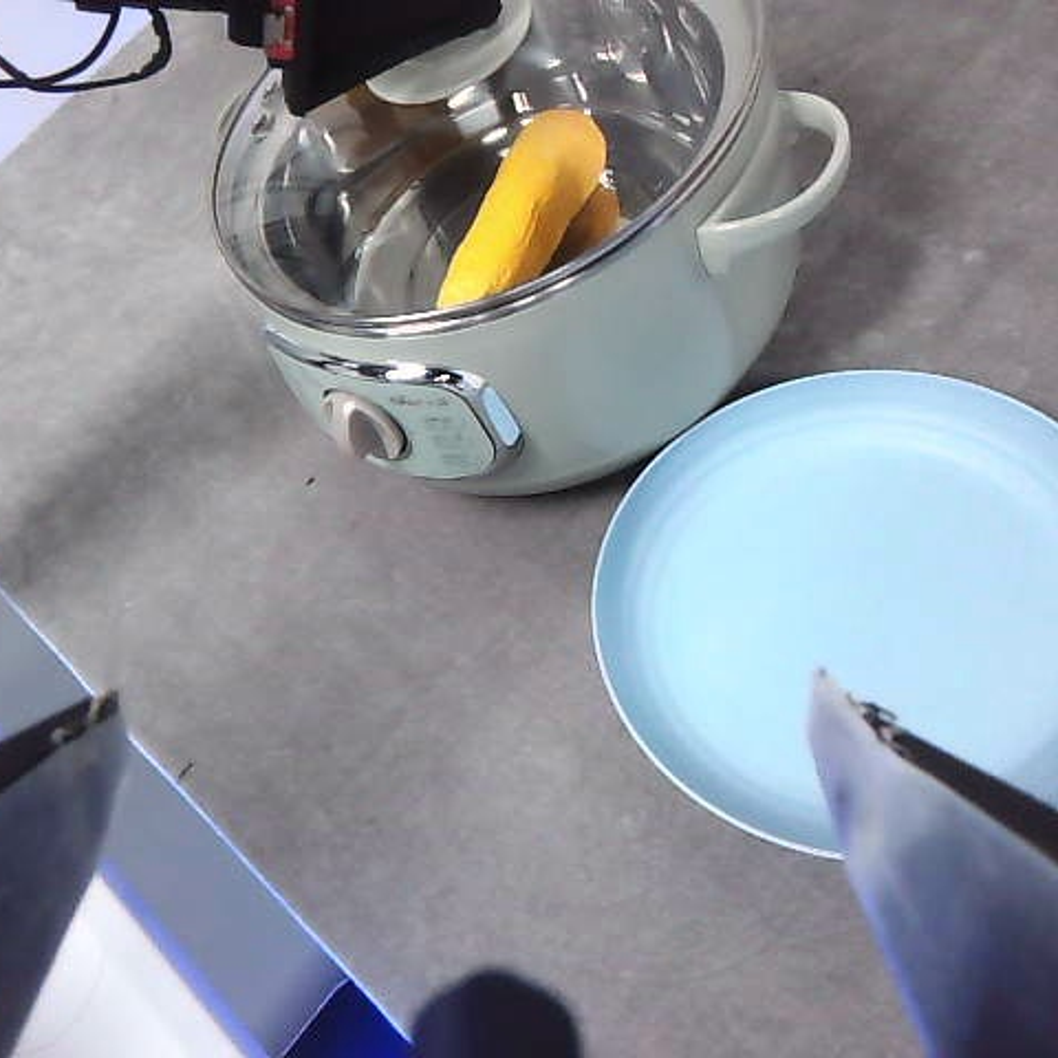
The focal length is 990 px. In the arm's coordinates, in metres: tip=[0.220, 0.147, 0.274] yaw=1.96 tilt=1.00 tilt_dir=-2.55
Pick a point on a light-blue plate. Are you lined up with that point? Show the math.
Light-blue plate: at (893, 530)
Going straight down, the gripper lands at: (693, 1018)
Gap right in the image ≈ 0.101 m
Gap up in the image ≈ 0.172 m
Image right, in the arm's axes = (cos(yaw), sin(yaw)) = (cos(1.96), sin(1.96)) = (-0.379, 0.925)
Image up, in the arm's axes = (-sin(yaw), cos(yaw)) = (-0.925, -0.379)
Move = gap right · image right + gap up · image up = 0.101 · (-0.379, 0.925) + 0.172 · (-0.925, -0.379) = (-0.197, 0.028) m
New position = tip + move = (0.220, 0.147) + (-0.197, 0.028) = (0.023, 0.175) m
Length of the move = √((-0.197)² + 0.028²) = 0.199 m
Lined up (within 0.02 m)? 0.199 ≥ 0.02, so no
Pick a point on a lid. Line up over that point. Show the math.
Lid: at (351, 199)
Going straight down, the gripper lands at: (693, 1018)
Gap right in the image ≈ -0.117 m
Gap up in the image ≈ 0.360 m
Image right, in the arm's axes = (cos(yaw), sin(yaw)) = (cos(1.96), sin(1.96)) = (-0.379, 0.925)
Image up, in the arm's axes = (-sin(yaw), cos(yaw)) = (-0.925, -0.379)
Move = gap right · image right + gap up · image up = -0.117 · (-0.379, 0.925) + 0.360 · (-0.925, -0.379) = (-0.289, -0.245) m
New position = tip + move = (0.220, 0.147) + (-0.289, -0.245) = (-0.069, -0.098) m
Length of the move = √((-0.289)² + (-0.245)²) = 0.379 m
Lined up before the move (within 0.02 m)? 0.379 ≥ 0.02, so no
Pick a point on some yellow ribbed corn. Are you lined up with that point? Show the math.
Yellow ribbed corn: at (552, 170)
Going straight down, the gripper lands at: (693, 1018)
Gap right in the image ≈ -0.014 m
Gap up in the image ≈ 0.334 m
Image right, in the arm's axes = (cos(yaw), sin(yaw)) = (cos(1.96), sin(1.96)) = (-0.379, 0.925)
Image up, in the arm's axes = (-sin(yaw), cos(yaw)) = (-0.925, -0.379)
Move = gap right · image right + gap up · image up = -0.014 · (-0.379, 0.925) + 0.334 · (-0.925, -0.379) = (-0.304, -0.140) m
New position = tip + move = (0.220, 0.147) + (-0.304, -0.140) = (-0.084, 0.007) m
Length of the move = √((-0.304)² + (-0.140)²) = 0.335 m
Lined up (within 0.02 m)? 0.335 ≥ 0.02, so no
